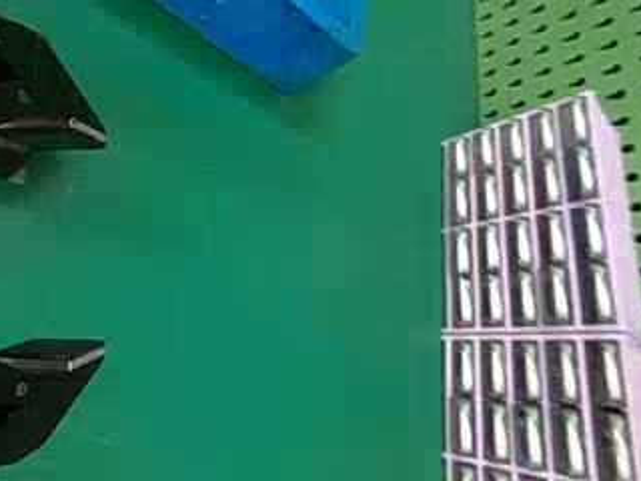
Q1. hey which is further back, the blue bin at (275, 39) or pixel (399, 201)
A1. Pixel (399, 201)

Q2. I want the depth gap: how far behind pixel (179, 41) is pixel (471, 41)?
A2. About 547 millimetres

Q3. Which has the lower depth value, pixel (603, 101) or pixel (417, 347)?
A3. Pixel (417, 347)

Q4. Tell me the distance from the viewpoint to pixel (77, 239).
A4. About 303 millimetres

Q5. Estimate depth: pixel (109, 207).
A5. About 324 millimetres

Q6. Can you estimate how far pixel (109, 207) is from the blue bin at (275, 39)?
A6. About 224 millimetres

